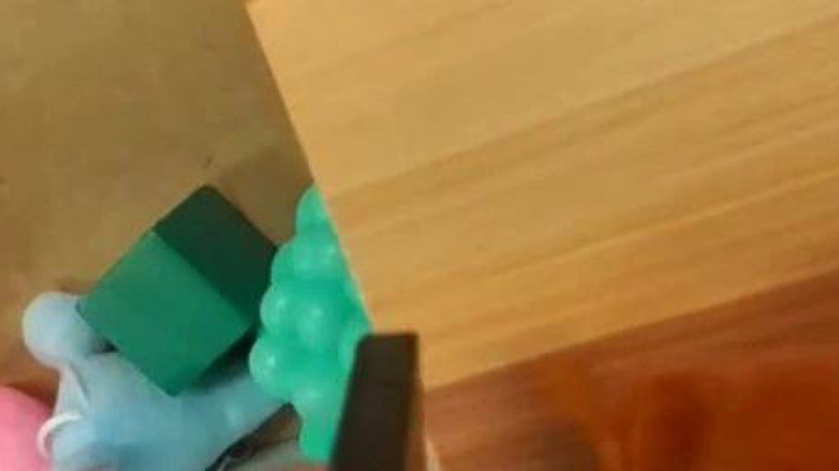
Not the length, the width: how wide is the green block located at (170, 301)?
(A) 13.7 centimetres
(B) 7.2 centimetres
(C) 3.7 centimetres
(C) 3.7 centimetres
Please report the distance between the lens and the green block located at (170, 301).
(A) 159.2 centimetres
(B) 49.4 centimetres
(C) 88.6 centimetres
(D) 27.5 centimetres
(D) 27.5 centimetres
